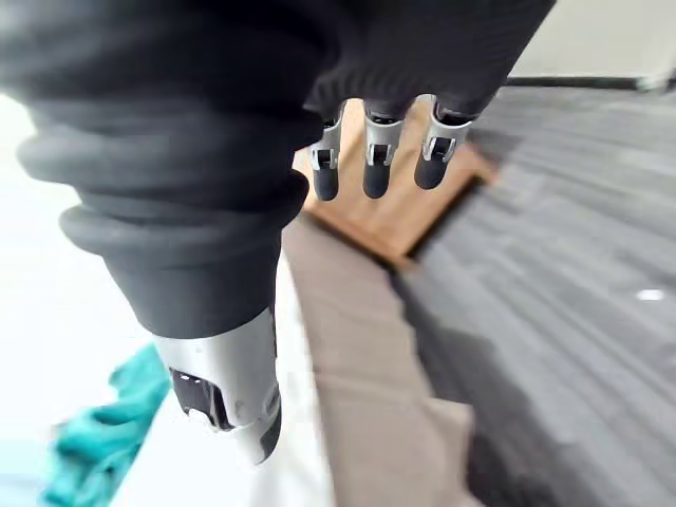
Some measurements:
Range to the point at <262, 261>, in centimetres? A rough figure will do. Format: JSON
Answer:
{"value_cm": 7}
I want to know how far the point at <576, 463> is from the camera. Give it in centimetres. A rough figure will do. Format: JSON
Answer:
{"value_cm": 49}
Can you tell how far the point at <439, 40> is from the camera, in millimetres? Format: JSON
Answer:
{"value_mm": 68}
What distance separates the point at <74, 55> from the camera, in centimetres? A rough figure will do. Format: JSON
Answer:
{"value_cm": 4}
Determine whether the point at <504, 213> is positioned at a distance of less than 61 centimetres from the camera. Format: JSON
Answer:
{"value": false}
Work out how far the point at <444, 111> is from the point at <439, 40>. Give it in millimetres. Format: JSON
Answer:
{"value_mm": 62}
